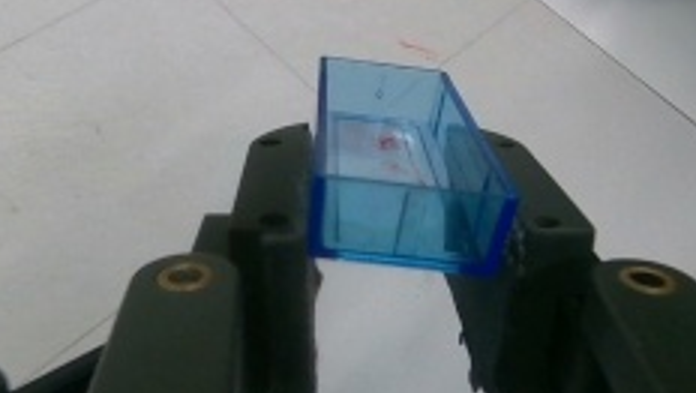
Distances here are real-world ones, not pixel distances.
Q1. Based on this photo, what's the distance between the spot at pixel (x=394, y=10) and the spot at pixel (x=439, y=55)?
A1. About 0.024m.

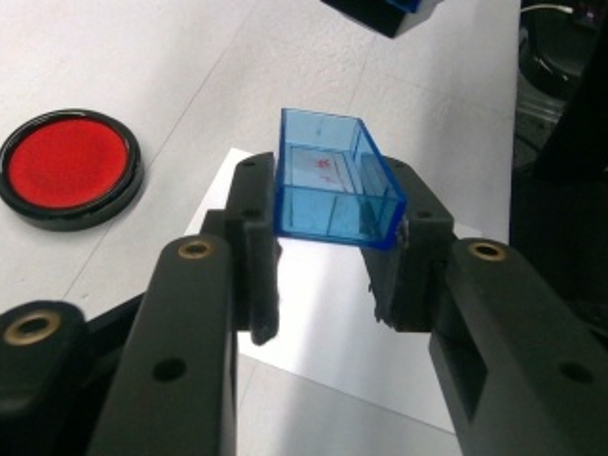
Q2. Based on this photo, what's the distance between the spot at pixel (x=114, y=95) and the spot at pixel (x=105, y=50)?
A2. About 0.042m.

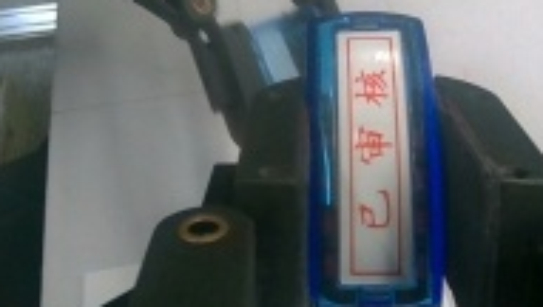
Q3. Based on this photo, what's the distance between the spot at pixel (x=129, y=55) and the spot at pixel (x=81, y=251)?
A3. About 0.120m.

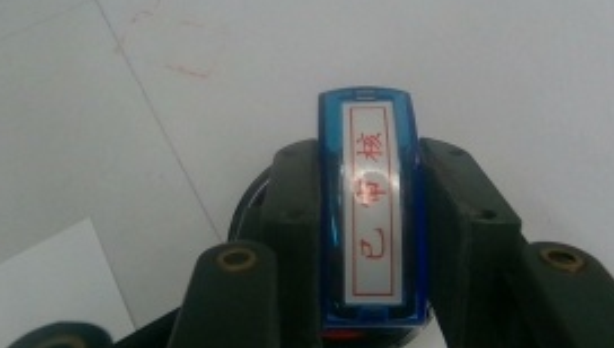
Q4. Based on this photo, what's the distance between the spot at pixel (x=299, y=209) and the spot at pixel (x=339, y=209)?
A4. About 0.012m.

